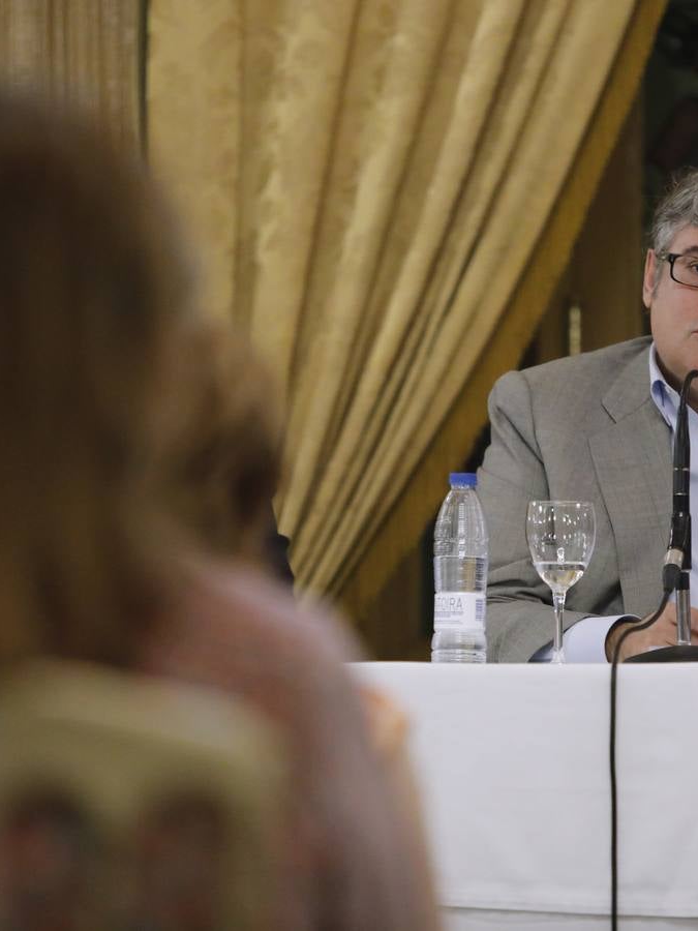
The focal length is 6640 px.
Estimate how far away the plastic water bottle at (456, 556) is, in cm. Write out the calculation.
Edges: (462, 472), (457, 662)
Actual size ≈ 20.2 cm
Size in the image = √((462 - 457)² + (662 - 472)²) = 190 px
Depth = focal length · actual size / size in the image = 6640 · 20.2 / 190 = 705.9 cm
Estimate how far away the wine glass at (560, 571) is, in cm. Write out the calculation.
Edges: (560, 500), (560, 662)
Actual size ≈ 16.7 cm
Size in the image = 662 - 500 = 162 px
Depth = focal length · actual size / size in the image = 6640 · 16.7 / 162 = 684.5 cm
